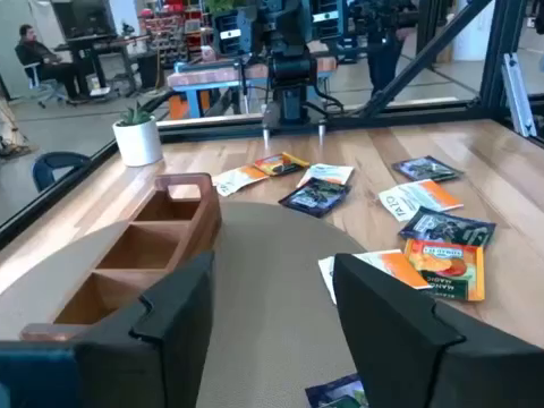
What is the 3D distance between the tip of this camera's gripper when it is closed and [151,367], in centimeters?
6.3

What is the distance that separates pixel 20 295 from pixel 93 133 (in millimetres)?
3999

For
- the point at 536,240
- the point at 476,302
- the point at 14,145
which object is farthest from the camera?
the point at 14,145

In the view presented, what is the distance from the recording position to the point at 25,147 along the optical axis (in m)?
3.751

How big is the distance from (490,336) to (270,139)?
683 mm

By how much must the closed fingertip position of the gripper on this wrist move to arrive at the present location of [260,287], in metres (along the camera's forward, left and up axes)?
(0.229, 0.015, -0.057)

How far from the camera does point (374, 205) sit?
0.448 meters

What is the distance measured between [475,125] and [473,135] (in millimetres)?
59

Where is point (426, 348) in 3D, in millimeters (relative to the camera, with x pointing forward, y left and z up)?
(65, -27, -25)

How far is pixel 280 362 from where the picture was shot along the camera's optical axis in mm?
265

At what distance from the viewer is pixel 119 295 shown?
1.019 ft

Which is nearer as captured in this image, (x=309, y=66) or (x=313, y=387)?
(x=313, y=387)

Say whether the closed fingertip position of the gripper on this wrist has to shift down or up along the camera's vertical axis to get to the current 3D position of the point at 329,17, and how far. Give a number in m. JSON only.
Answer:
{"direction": "up", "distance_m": 0.276}

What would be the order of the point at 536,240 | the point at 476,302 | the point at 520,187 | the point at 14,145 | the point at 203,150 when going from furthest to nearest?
the point at 14,145 → the point at 203,150 → the point at 520,187 → the point at 536,240 → the point at 476,302

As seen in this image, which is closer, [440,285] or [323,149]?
[440,285]

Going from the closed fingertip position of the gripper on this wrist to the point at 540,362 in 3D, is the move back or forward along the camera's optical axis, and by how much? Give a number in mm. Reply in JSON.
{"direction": "back", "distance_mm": 65}

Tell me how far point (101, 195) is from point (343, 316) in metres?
0.551

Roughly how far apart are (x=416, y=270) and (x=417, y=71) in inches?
20.84

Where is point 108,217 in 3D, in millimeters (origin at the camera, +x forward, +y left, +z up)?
(499, 230, -18)

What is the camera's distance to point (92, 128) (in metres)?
4.013

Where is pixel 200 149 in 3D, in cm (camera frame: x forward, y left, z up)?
(72.8, 14.5, 11.0)

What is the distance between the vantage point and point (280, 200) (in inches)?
19.87

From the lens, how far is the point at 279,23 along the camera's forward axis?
0.517m

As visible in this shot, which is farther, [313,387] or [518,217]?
[518,217]

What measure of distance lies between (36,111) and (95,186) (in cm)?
523.6

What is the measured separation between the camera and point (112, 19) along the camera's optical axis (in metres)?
4.430

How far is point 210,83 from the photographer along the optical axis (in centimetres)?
180.6
